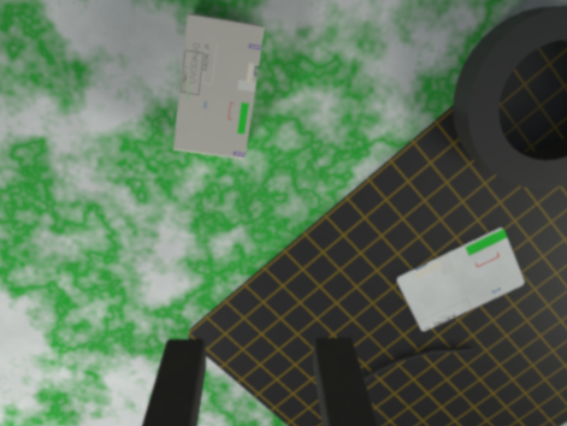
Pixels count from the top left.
Compute the depth of the card at (461, 279) in camera coordinates.

39.5 centimetres

Estimate the distance between the camera and the box at (217, 86).

29.9 centimetres

what is distance of the surface at (87, 175) to the camera

34.1 centimetres

For the surface at (246, 329) and the surface at (157, 128), which is farther from the camera?

the surface at (246, 329)

